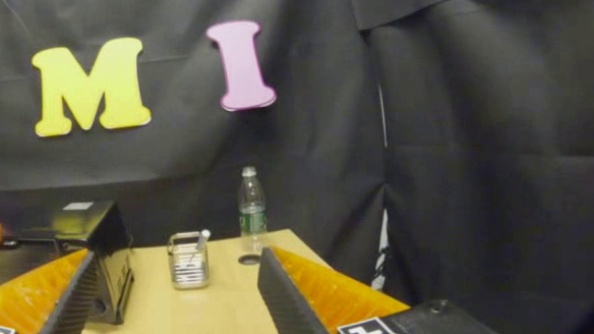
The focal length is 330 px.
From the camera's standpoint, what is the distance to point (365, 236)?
109.3 centimetres

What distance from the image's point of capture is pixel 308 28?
0.979 m

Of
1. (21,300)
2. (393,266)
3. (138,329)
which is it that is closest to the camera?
(21,300)

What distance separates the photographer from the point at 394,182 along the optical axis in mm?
1037

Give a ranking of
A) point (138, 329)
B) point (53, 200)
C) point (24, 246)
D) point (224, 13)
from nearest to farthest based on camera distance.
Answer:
point (24, 246) → point (138, 329) → point (53, 200) → point (224, 13)

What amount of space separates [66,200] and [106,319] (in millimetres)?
543

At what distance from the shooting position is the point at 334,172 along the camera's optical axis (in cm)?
101.6

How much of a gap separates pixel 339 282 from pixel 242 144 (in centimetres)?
82.9

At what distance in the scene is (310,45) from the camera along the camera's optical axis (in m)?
0.983

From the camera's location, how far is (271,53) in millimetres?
926

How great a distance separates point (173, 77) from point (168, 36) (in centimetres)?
15.6

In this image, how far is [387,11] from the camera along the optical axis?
89.4 cm

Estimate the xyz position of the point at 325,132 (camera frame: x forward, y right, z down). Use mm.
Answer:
(1000, 92, -114)

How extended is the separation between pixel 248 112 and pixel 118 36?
48.5 cm

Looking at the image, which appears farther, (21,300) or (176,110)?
(176,110)

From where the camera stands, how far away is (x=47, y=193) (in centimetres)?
73.4

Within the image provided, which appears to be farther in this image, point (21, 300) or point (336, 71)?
point (336, 71)

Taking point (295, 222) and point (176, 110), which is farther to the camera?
point (295, 222)

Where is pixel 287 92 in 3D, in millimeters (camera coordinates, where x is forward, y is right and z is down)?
(971, -23, -254)

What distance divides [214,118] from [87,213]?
0.502m

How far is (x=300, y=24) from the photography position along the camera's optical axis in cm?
97.1

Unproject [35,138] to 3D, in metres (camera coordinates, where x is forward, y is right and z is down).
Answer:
(0.706, -0.742, -0.074)

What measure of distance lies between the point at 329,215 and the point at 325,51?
1.909 ft
